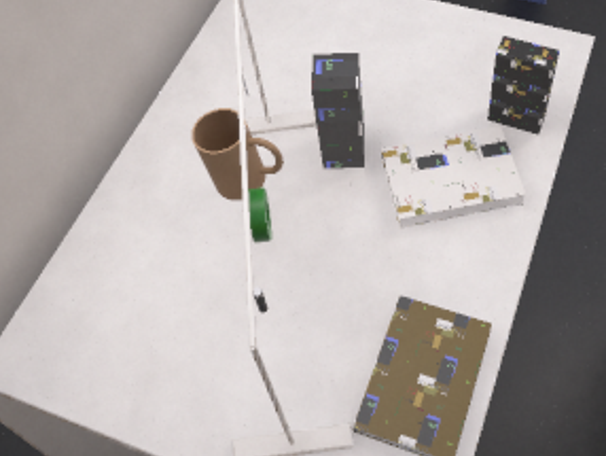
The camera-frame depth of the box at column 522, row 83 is 4ft.
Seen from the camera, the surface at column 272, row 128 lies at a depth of 5ft.
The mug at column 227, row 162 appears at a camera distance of 3ft.
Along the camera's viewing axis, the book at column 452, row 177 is 4ft out.
